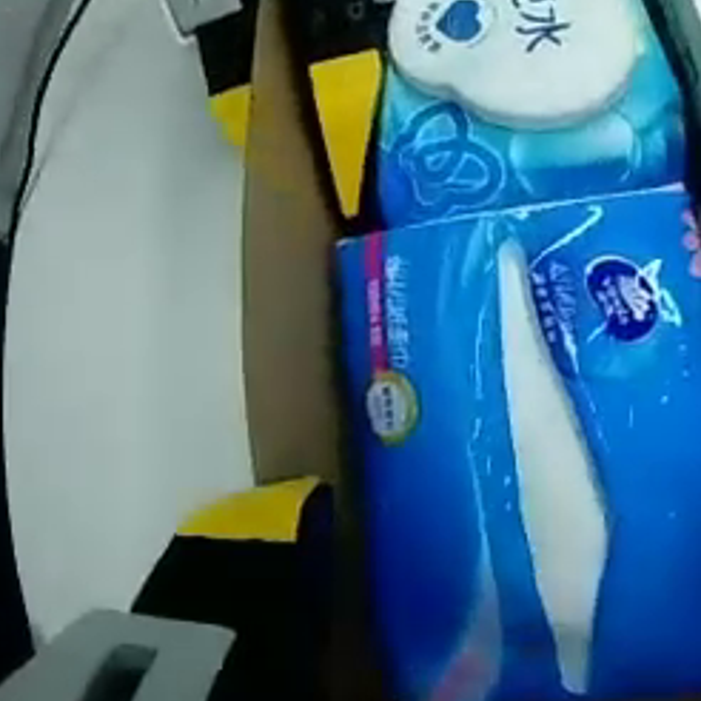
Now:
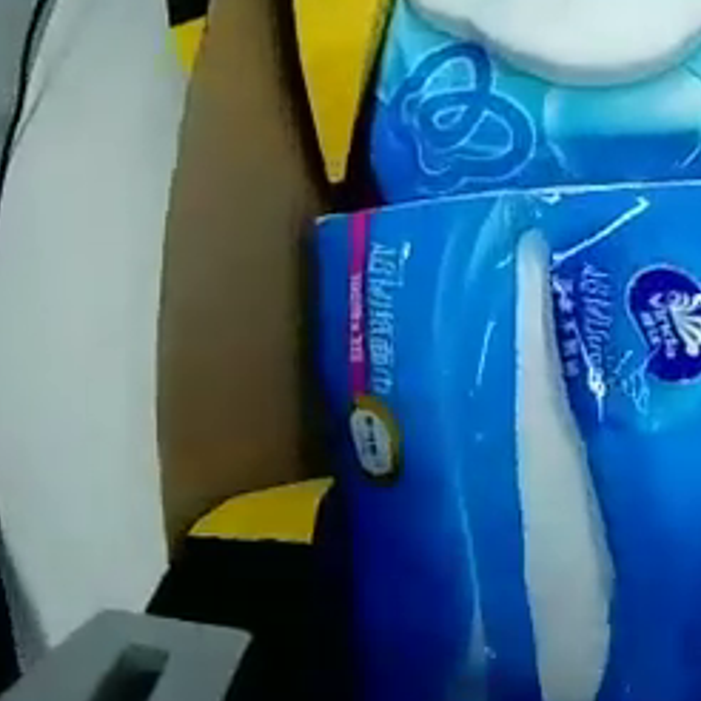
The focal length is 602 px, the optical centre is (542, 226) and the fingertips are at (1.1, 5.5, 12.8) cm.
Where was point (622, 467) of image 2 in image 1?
[599, 408]
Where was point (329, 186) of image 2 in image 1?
[344, 218]
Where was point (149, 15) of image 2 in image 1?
[148, 84]
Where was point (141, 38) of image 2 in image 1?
[143, 105]
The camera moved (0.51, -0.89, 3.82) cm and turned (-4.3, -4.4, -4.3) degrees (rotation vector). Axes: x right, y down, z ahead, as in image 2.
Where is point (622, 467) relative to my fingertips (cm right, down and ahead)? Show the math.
Match in image 1: (599, 408)
Lens distortion: too large to triangulate
Depth ≈ 9.8 cm
Right of the camera ≈ 1.4 cm
Down from the camera ≈ 4.2 cm
Offset = (right, down, depth) − fingertips = (1.4, 4.2, 9.8) − (1.1, 5.5, 12.8) = (0.3, -1.3, -3.0) cm
Would the fingertips close on that exact spot? maybe
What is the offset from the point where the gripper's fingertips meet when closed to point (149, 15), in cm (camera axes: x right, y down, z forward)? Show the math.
Match in image 1: (148, 84)
Lens distortion: too large to triangulate
Depth ≈ 21.9 cm
Right of the camera ≈ -17.9 cm
Down from the camera ≈ -9.6 cm
Offset = (right, down, depth) − fingertips = (-17.9, -9.6, 21.9) − (1.1, 5.5, 12.8) = (-19.0, -15.1, 9.1) cm
Would the fingertips close on that exact spot? no
